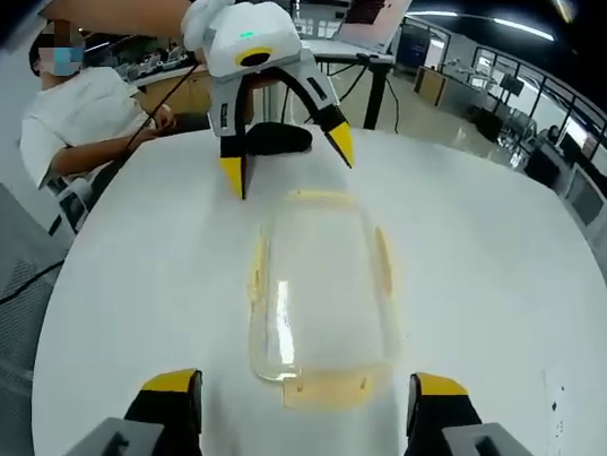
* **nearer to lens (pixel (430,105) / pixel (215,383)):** pixel (215,383)
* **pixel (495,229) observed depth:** 261 millimetres
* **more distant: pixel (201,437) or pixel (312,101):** pixel (312,101)
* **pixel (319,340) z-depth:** 157 millimetres
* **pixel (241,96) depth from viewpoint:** 204 millimetres
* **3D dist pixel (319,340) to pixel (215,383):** 82 millimetres
